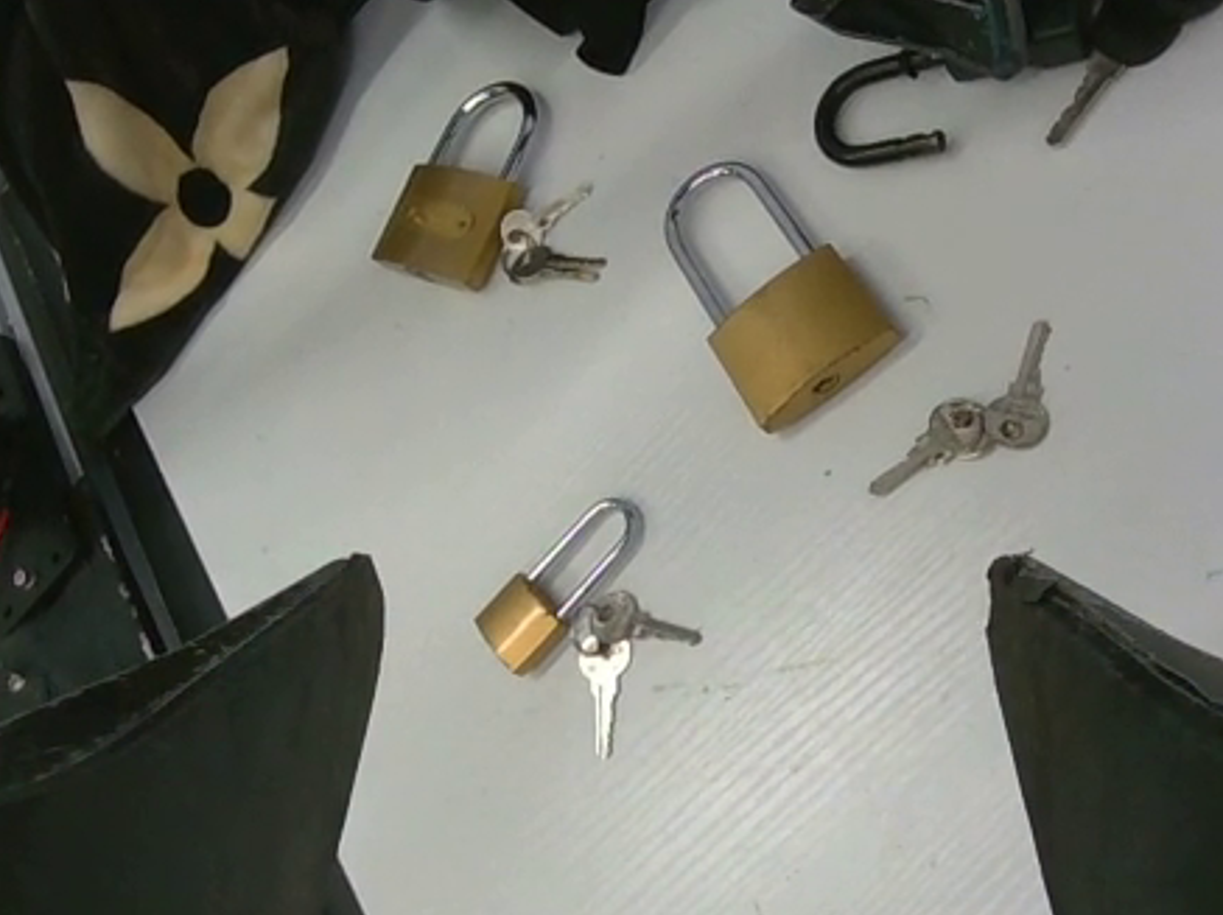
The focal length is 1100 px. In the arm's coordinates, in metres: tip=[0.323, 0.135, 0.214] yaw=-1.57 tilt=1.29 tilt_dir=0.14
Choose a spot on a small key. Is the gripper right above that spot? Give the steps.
Small key: pixel (600, 667)
Going straight down, the gripper lands at: (1004, 734)
Offset right in the picture ~ -0.142 m
Offset up in the picture ~ 0.032 m
Picture right, in the arm's axes = (cos(yaw), sin(yaw)) = (cos(-1.57), sin(-1.57)) = (0.001, -1.000)
Picture up, in the arm's axes = (-sin(yaw), cos(yaw)) = (1.000, 0.001)
Move = offset right * picture right + offset up * picture up = -0.142 * (0.001, -1.000) + 0.032 * (1.000, 0.001) = (0.032, 0.142) m
Target = tip + move = (0.323, 0.135) + (0.032, 0.142) = (0.355, 0.277) m
Length of the move = sqrt(0.032**2 + 0.142**2) = 0.146 m
Lined up (within 0.02 m)? 0.146 >= 0.02, so no
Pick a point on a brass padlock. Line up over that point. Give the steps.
Brass padlock: pixel (446, 239)
Going straight down, the gripper lands at: (1004, 734)
Offset right in the picture ~ -0.218 m
Offset up in the picture ~ 0.224 m
Picture right, in the arm's axes = (cos(yaw), sin(yaw)) = (cos(-1.57), sin(-1.57)) = (0.001, -1.000)
Picture up, in the arm's axes = (-sin(yaw), cos(yaw)) = (1.000, 0.001)
Move = offset right * picture right + offset up * picture up = -0.218 * (0.001, -1.000) + 0.224 * (1.000, 0.001) = (0.224, 0.218) m
Target = tip + move = (0.323, 0.135) + (0.224, 0.218) = (0.547, 0.353) m
Length of the move = sqrt(0.224**2 + 0.218**2) = 0.313 m
Lined up to begin with (within 0.02 m)? 0.313 >= 0.02, so no
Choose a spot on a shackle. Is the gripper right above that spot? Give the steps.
Shackle: pixel (743, 172)
Going straight down, the gripper lands at: (1004, 734)
Offset right in the picture ~ -0.077 m
Offset up in the picture ~ 0.218 m
Picture right, in the arm's axes = (cos(yaw), sin(yaw)) = (cos(-1.57), sin(-1.57)) = (0.001, -1.000)
Picture up, in the arm's axes = (-sin(yaw), cos(yaw)) = (1.000, 0.001)
Move = offset right * picture right + offset up * picture up = -0.077 * (0.001, -1.000) + 0.218 * (1.000, 0.001) = (0.218, 0.077) m
Target = tip + move = (0.323, 0.135) + (0.218, 0.077) = (0.541, 0.212) m
Length of the move = sqrt(0.218**2 + 0.077**2) = 0.231 m
Lined up (within 0.02 m)? 0.231 >= 0.02, so no
